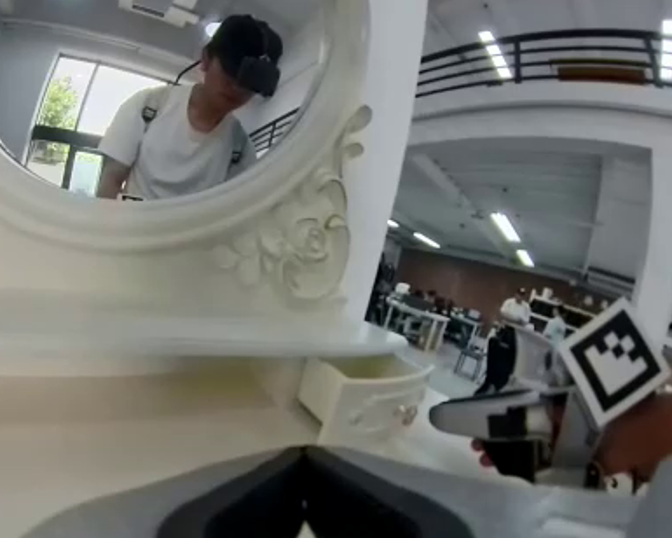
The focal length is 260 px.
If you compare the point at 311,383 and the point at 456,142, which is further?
the point at 456,142

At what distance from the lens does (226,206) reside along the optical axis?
10.55 inches

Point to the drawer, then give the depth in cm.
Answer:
(367,395), 21.8 cm

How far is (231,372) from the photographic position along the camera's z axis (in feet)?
0.942

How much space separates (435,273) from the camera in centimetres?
503.5

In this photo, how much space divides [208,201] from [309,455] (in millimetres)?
255

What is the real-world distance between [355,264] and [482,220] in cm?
434.7

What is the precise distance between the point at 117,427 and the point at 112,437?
0.013 meters

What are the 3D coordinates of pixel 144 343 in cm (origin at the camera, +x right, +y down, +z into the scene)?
(-12.6, 4.6, 14.1)

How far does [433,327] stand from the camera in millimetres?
4846

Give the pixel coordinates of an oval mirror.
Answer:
(159, 34)

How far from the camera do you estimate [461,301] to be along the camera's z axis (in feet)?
16.172

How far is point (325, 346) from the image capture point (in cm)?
24.1

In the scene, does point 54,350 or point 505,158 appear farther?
point 505,158

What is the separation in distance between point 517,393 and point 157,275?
13.72 inches

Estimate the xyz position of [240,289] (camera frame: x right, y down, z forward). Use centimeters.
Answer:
(-11.6, 2.3, 30.7)

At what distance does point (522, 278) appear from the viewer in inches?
176.69

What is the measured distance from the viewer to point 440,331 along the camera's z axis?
15.832 feet

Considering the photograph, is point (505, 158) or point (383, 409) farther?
point (505, 158)
